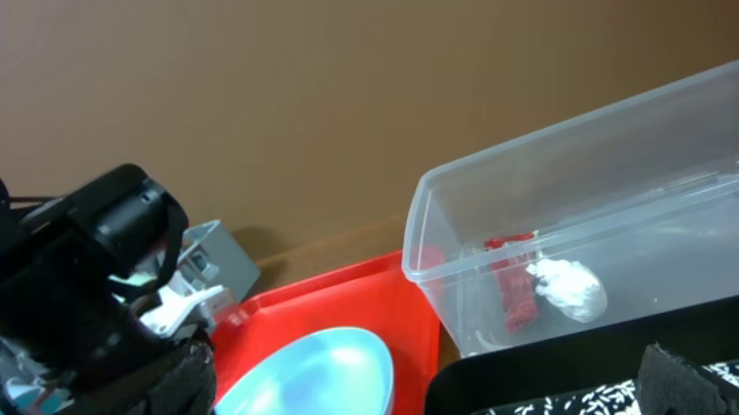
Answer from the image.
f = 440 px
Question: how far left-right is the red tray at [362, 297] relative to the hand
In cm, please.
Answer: That's 7.2 cm to the left.

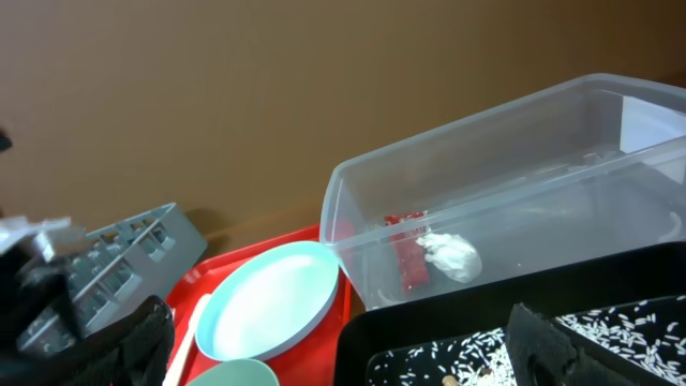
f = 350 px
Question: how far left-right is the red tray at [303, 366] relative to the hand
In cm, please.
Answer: That's 3.4 cm to the left.

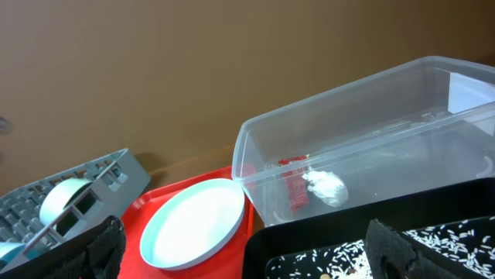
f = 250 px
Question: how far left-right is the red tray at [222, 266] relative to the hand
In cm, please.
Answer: That's 3.0 cm to the left.

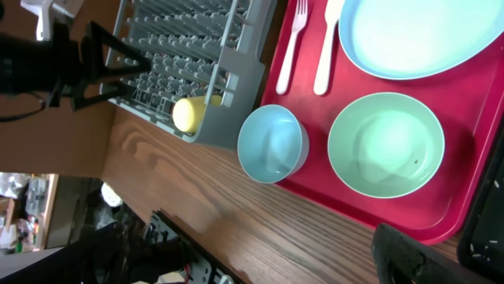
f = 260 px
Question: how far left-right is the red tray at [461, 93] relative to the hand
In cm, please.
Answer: That's 23.2 cm to the right.

